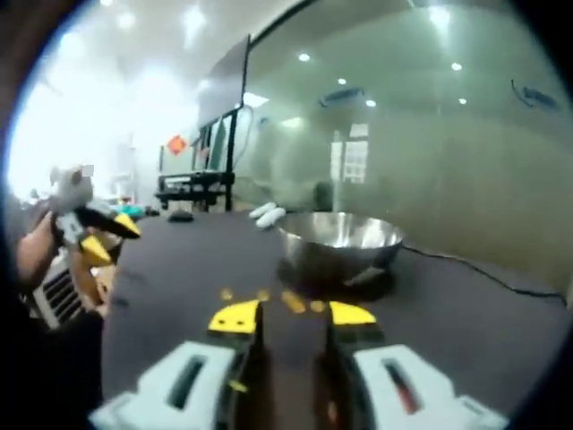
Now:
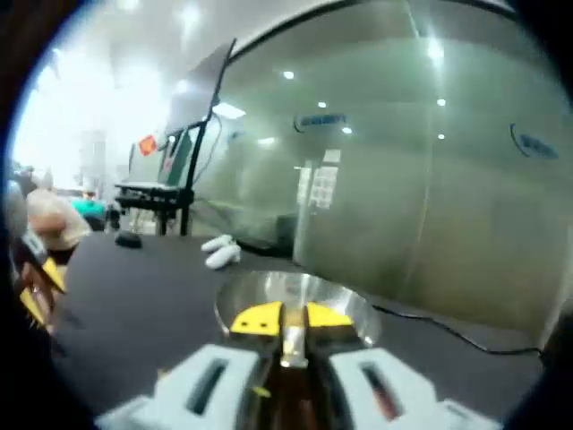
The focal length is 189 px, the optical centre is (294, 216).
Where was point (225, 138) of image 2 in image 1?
[256, 123]
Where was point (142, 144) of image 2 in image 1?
[171, 144]
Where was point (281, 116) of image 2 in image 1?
[305, 96]
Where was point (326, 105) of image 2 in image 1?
[345, 81]
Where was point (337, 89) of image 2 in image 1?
[351, 65]
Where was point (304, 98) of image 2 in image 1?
[323, 77]
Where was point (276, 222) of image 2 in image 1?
[314, 192]
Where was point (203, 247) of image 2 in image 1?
[251, 215]
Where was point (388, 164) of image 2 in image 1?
[405, 126]
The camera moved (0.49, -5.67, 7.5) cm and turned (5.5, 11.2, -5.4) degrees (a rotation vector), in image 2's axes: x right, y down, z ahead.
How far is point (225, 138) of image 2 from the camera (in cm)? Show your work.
Same point in image 1: (256, 123)
Lens distortion: too large to triangulate
Estimated depth ≈ 108.4 cm
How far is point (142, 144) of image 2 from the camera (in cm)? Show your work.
Same point in image 1: (171, 144)
Lens distortion: too large to triangulate
Estimated depth ≈ 253.6 cm
